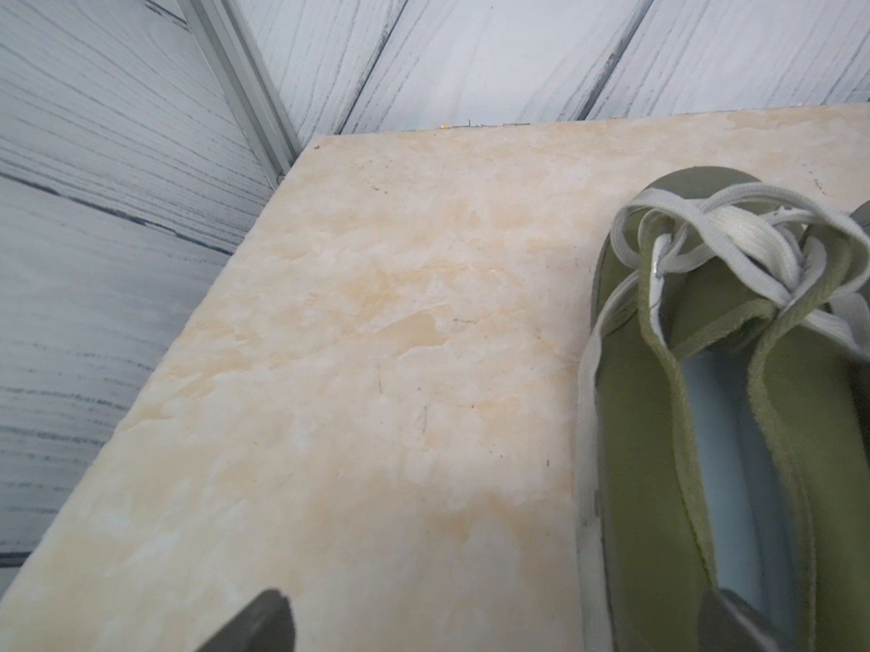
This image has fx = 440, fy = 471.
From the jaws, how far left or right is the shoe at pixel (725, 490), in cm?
Right by 7.8 cm.
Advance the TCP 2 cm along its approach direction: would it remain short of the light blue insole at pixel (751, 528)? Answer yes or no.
Yes.
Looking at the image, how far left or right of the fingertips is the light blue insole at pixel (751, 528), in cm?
Right by 8.3 cm.
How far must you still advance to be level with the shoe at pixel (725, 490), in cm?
Approximately 4.4 cm.
